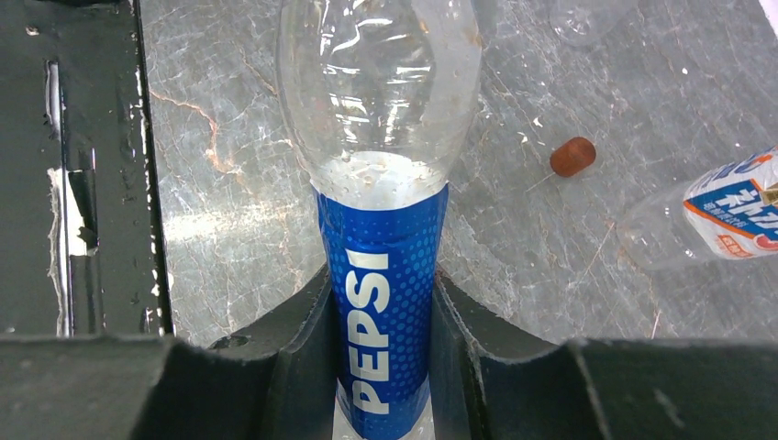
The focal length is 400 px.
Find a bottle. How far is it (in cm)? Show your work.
Position in the image: (708, 220)
Edge pixels: (693, 180), (722, 258)
Size in the image = √((722 − 693)² + (258 − 180)²) = 83 px
Physical size ≈ 6.0 cm
Depth = focal length × physical size / size in the image = 400 × 6.0 / 83 = 28.9 cm
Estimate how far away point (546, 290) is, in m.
0.348
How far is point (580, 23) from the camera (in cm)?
42.8
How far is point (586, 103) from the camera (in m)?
0.406
